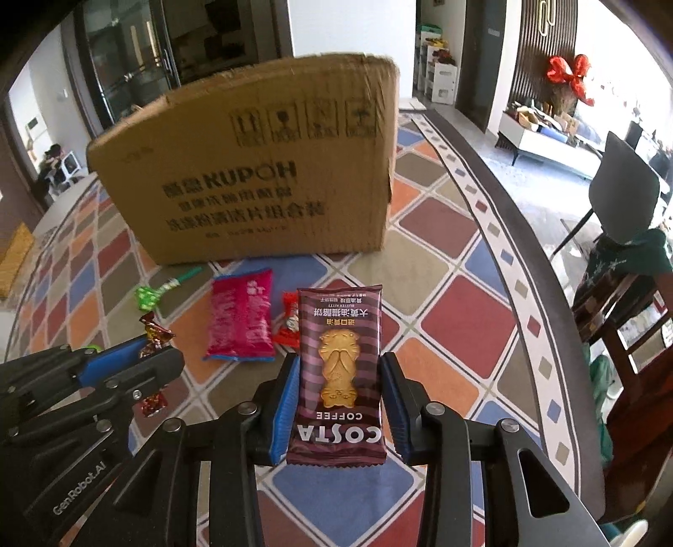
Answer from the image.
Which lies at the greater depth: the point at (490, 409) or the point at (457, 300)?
the point at (457, 300)
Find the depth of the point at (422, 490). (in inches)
around 4.7 in
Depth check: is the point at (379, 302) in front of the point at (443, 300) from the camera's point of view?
yes
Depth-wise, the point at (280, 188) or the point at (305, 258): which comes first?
the point at (280, 188)
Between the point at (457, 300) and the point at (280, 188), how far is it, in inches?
around 6.2 in
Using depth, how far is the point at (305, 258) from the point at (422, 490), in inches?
around 8.0 in
